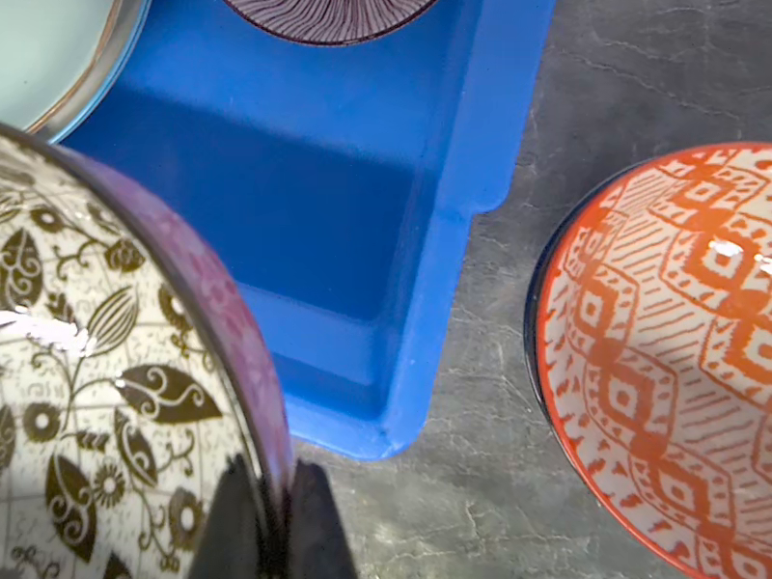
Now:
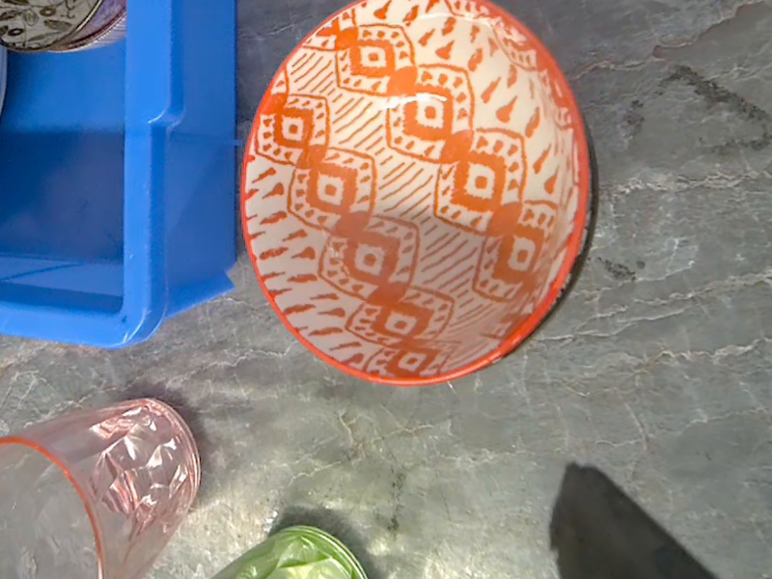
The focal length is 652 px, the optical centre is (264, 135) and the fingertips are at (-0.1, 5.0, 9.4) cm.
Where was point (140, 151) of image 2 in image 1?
[453, 239]
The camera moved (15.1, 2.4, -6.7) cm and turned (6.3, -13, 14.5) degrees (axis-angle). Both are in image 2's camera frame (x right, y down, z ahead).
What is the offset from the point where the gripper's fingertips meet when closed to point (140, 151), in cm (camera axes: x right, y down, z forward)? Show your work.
Match in image 1: (453, 239)
Lens distortion: small
Without the rotation = (453, 239) rotated by (-6.3, 13, -14.5) degrees = (666, 251)
Disparity in x = 666 − 140 = 526 px
Pixels from centre = 666 − 264 = 402 px
Depth = (focal length × move right − pixels from centre × move ahead) ÷ disparity = (652 × 15.1 − 402 × (-6.7)) ÷ 526 = (9845.2 − (-2693.4)) ÷ 526 = 12538.6 ÷ 526 = 23.8 cm
Right of the camera = (x − centre x) × depth ÷ focal length = (140 − 264) × 23.8 ÷ 652 = -4.5 cm
Down from the camera = (y − centre y) × depth ÷ focal length = (151 − 135) × 23.8 ÷ 652 = 0.6 cm
From the fingertips = (right, down, depth) − fingertips = (-4.5, 0.6, 23.8) − (-0.1, 5.0, 9.4) = (-4.4, -4.4, 14.4) cm
Between the fingers? no
